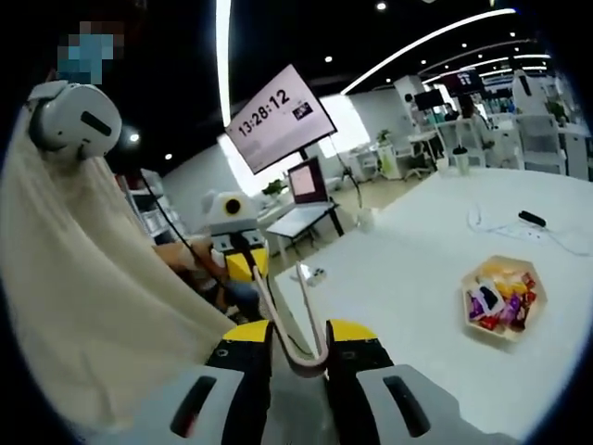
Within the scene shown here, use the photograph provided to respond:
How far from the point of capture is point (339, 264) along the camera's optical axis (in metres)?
0.642

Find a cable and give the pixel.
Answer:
[564,243]

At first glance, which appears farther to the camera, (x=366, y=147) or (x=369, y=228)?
(x=366, y=147)

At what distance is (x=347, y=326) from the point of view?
9.5 centimetres

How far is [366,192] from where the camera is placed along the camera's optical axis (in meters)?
3.912

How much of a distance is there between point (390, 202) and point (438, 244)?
268.5 cm

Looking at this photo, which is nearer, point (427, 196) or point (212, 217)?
point (212, 217)

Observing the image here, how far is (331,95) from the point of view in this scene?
15.267ft

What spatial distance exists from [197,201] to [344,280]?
14.737 ft

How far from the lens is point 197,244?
32.1 cm

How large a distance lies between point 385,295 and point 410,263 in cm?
12.4

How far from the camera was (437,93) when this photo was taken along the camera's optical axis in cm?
226.9

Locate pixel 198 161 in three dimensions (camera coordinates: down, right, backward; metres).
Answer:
(-1.606, -2.395, -4.009)

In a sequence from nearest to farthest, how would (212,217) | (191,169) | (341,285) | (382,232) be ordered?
(212,217)
(341,285)
(382,232)
(191,169)

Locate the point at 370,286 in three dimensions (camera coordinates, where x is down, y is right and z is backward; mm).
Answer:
(150, 183, -476)

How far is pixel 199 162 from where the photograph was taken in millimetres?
4022

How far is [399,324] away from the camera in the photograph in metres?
0.327

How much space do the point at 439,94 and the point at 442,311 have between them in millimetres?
4018

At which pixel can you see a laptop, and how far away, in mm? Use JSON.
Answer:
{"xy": [306, 180], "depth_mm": 1007}
